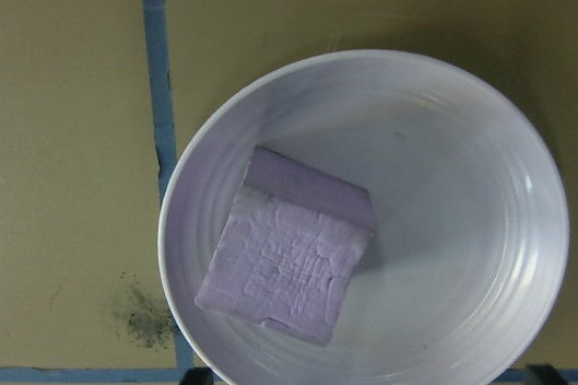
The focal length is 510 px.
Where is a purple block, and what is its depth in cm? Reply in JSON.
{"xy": [298, 230], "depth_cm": 20.5}
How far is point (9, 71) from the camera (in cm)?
24.0
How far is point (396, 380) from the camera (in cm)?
28.8
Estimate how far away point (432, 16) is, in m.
0.235
